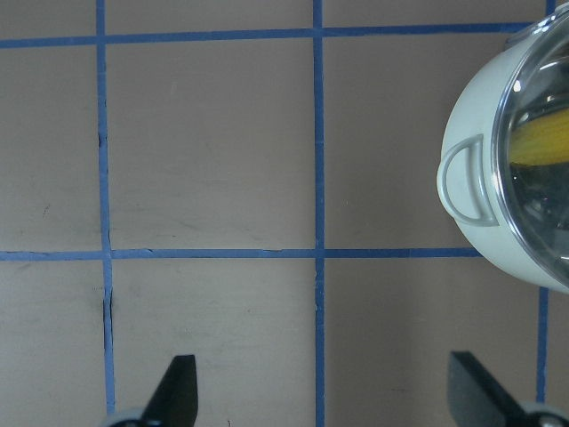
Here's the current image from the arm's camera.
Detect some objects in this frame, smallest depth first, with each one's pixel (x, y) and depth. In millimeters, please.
1. white pot: [476, 177]; 324 mm
2. yellow corn: [544, 140]; 349 mm
3. clear glass lid: [531, 134]; 354 mm

